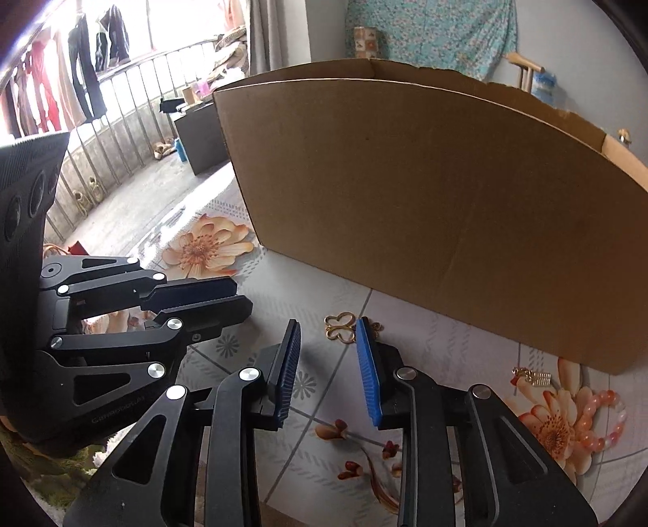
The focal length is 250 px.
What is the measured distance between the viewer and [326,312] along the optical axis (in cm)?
13.9

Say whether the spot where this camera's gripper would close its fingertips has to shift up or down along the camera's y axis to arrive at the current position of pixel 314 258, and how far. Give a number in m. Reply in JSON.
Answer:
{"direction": "up", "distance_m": 0.042}

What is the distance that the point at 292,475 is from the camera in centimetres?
8.3

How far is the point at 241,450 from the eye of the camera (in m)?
0.046

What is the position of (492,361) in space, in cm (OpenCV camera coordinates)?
(8.8, 5.2, 10.8)

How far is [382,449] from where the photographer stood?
0.089m

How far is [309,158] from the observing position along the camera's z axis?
0.096m

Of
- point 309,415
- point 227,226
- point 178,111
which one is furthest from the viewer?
point 178,111

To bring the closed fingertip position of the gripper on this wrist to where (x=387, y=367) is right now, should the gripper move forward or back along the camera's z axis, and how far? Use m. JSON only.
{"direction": "back", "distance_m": 0.046}

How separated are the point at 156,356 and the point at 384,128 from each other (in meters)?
0.122

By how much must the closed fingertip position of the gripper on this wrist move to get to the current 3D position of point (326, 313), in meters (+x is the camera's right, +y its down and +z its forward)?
(-0.004, -0.010, 0.010)

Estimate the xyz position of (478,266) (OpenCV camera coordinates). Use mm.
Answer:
(62, 0, 92)

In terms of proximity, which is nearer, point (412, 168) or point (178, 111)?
point (412, 168)

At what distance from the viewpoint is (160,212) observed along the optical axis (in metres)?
1.059

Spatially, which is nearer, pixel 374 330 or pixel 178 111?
pixel 374 330

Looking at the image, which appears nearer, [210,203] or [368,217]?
[368,217]

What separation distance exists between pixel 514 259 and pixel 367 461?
0.106 metres

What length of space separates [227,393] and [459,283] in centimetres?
10.5

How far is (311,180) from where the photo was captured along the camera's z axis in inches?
4.14

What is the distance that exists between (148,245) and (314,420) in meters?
0.203

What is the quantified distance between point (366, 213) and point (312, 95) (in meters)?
0.054

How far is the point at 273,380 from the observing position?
76 millimetres

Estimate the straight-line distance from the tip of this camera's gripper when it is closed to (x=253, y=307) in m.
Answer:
0.052

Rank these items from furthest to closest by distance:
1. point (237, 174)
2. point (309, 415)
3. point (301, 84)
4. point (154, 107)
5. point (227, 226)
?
point (154, 107)
point (227, 226)
point (237, 174)
point (309, 415)
point (301, 84)

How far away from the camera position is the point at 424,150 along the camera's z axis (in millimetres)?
69

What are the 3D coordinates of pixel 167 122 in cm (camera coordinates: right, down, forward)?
(-145.1, -127.2, 157.0)

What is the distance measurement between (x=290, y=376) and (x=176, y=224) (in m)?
0.190
